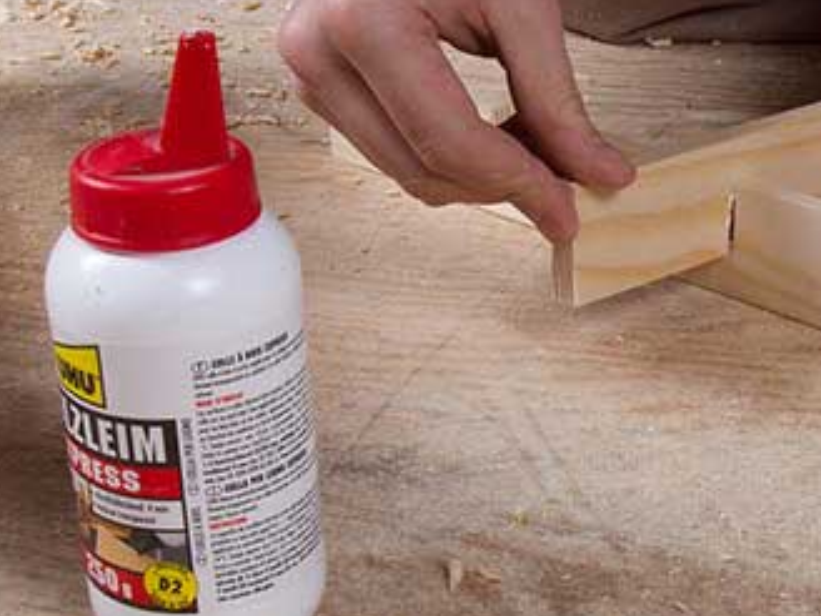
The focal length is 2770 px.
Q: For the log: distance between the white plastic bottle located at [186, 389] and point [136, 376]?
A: Around 13 mm.
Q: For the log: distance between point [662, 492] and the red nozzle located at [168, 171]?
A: Around 205 mm.
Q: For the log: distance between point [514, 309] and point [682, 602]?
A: Around 191 mm.
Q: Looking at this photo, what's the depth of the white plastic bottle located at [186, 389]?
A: Around 721 mm.
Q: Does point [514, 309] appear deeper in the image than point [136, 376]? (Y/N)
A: Y.
